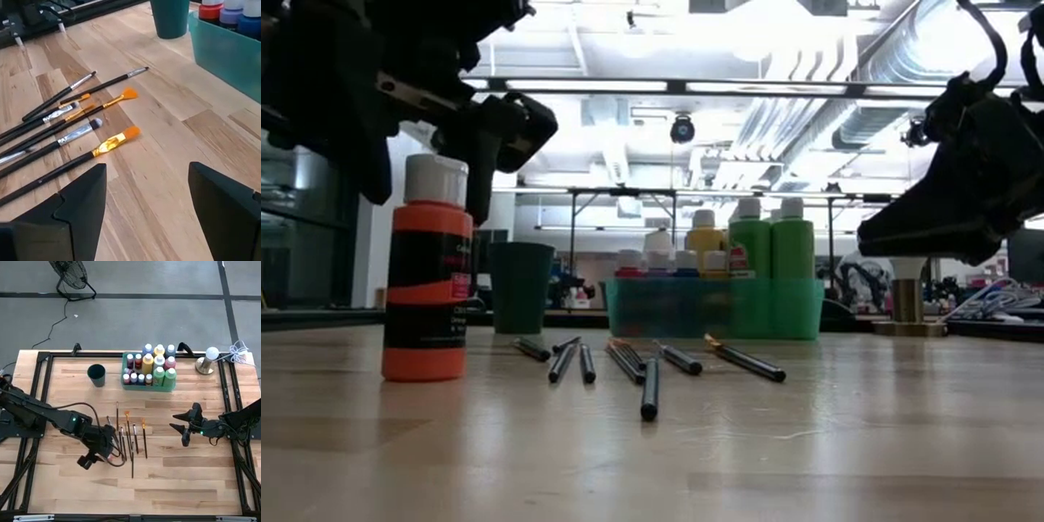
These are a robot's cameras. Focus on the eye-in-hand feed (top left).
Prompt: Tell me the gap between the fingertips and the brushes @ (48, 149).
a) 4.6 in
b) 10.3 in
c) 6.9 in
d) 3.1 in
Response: c

